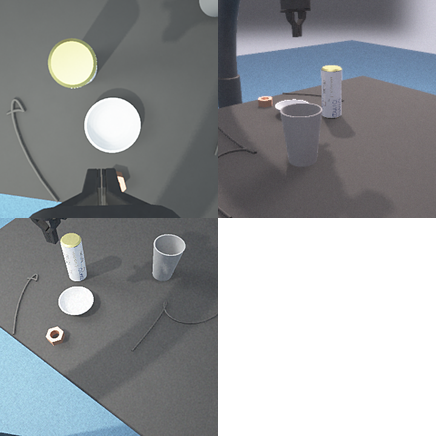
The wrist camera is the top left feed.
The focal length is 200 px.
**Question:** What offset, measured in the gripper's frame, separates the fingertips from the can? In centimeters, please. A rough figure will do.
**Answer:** 3 cm left, 9 cm up and 8 cm forward.

